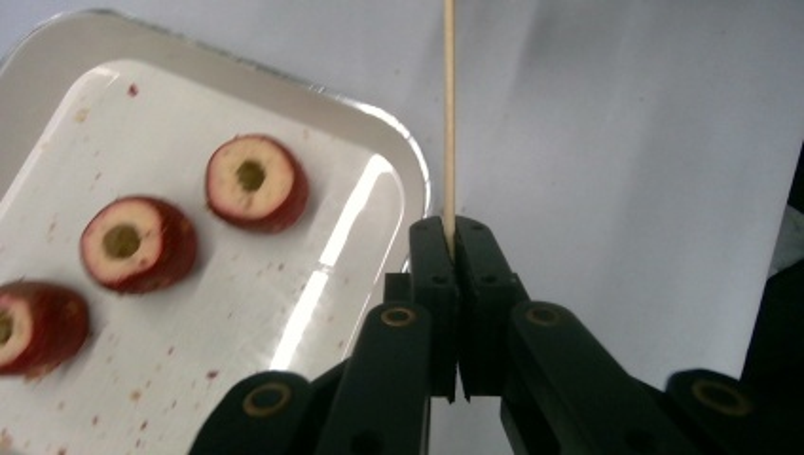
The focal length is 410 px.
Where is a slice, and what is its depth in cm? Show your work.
Location: (258, 188)
Edges: (207, 183), (308, 183)
Size in the image = 308 - 207 = 101 px
Actual size ≈ 2.9 cm
Distance from the camera = focal length * actual size / size in the image = 410 * 2.9 / 101 = 11.8 cm
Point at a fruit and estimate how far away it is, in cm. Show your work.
Location: (42, 308)
Edges: (44, 283), (44, 374)
Size in the image = 374 - 283 = 91 px
Actual size ≈ 2.8 cm
Distance from the camera = focal length * actual size / size in the image = 410 * 2.8 / 91 = 12.6 cm
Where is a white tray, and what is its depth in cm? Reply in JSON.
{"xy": [126, 99], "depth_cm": 15.0}
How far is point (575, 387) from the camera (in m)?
0.052
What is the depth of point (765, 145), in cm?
14.3
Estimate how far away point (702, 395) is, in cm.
5.3
